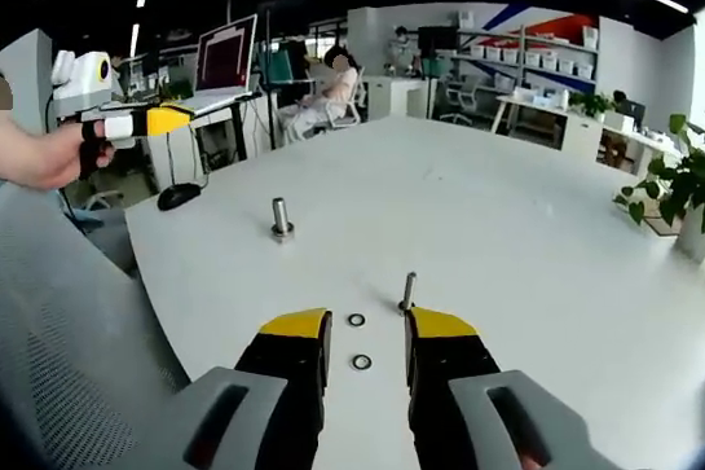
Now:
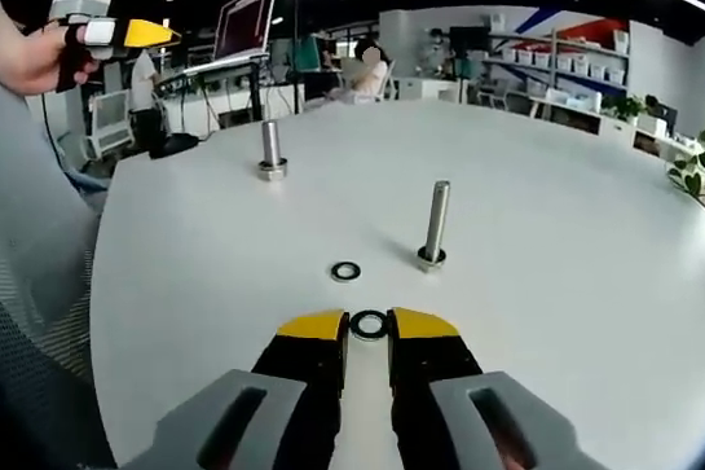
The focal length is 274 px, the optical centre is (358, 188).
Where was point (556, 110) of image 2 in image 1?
[524, 108]
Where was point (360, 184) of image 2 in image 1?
[352, 243]
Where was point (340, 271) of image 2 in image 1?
[353, 320]
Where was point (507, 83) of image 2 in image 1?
[475, 79]
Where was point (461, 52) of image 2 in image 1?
[429, 51]
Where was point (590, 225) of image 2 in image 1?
[523, 269]
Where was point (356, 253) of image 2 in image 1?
[355, 303]
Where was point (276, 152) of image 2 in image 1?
[284, 220]
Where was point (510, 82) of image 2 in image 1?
[478, 78]
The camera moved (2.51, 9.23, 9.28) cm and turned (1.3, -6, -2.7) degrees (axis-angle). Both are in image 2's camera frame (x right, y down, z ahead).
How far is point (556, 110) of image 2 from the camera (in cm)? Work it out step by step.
Same point in image 1: (524, 108)
Lens distortion: too large to triangulate
Depth ≈ 336.7 cm
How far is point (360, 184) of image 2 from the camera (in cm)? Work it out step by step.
Same point in image 1: (352, 243)
Lens distortion: small
Corrected for the turn = (352, 243) rotated by (-1.3, 6, 2.7) degrees = (378, 250)
Shift in y = 250 - 184 = 66 px
Pixels from centre = 250 - 188 = 62 px
Depth = (focal length * move down - pixels from centre * move ahead) / shift = (274 * 9.23 - 62 * 9.28) / 66 = (2529.02 - 575.36) / 66 = 1953.66 / 66 = 29.6 cm
